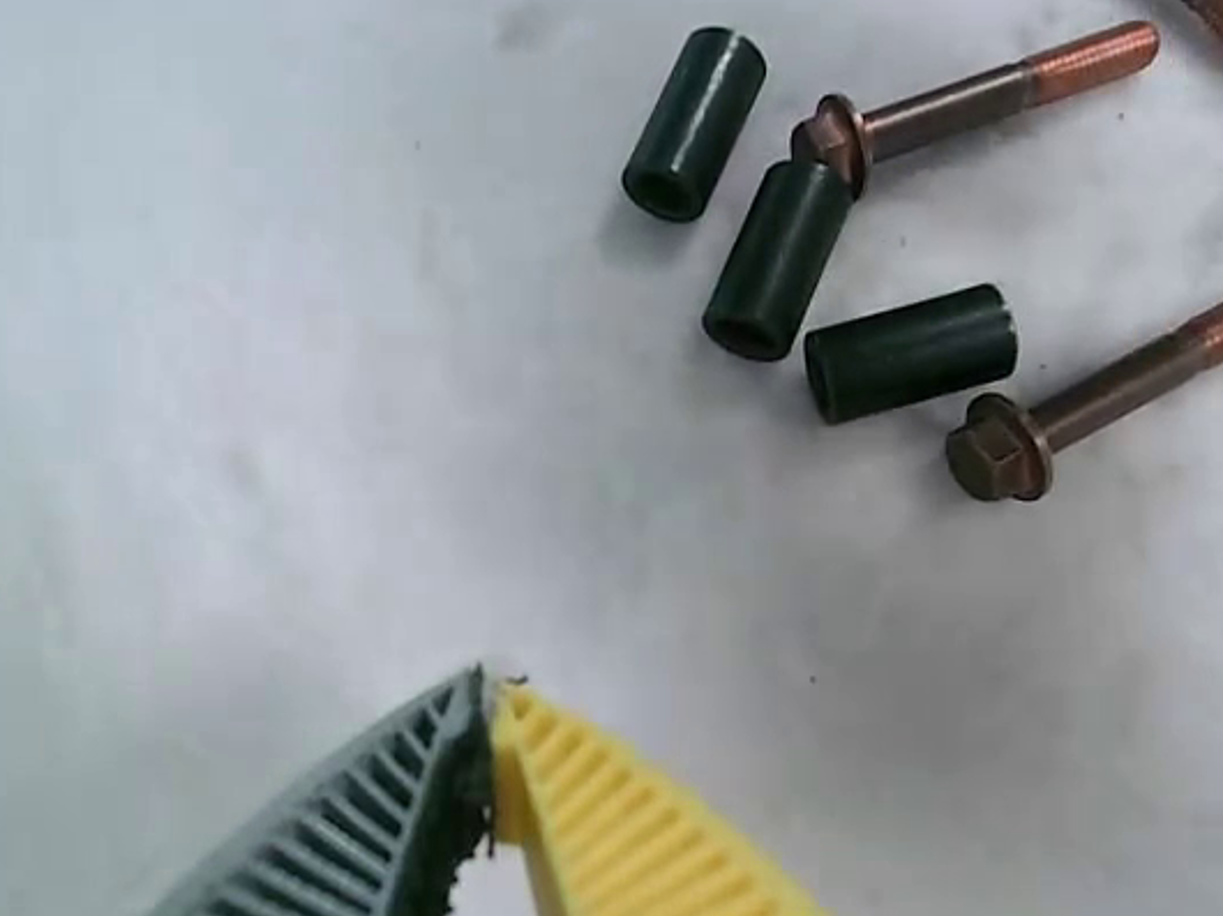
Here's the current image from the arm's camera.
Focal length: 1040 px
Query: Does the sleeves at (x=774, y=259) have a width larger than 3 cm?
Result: No
